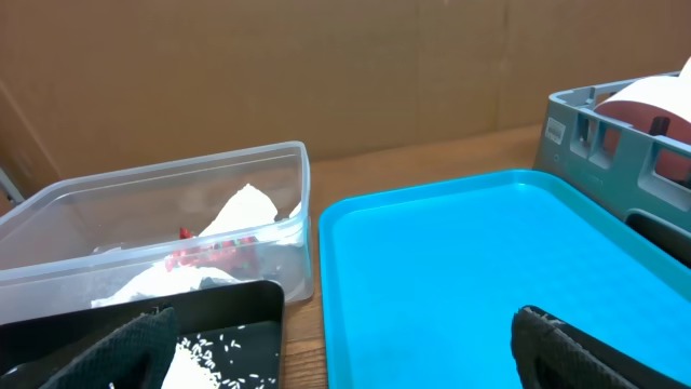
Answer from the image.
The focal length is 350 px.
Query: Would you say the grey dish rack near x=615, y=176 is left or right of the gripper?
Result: right
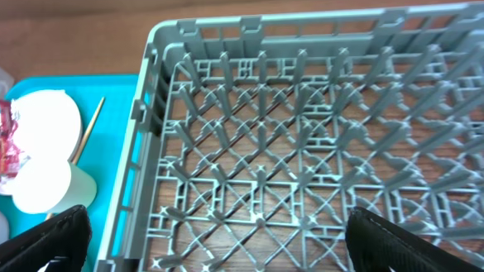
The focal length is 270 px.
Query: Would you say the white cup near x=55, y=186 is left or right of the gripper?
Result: left
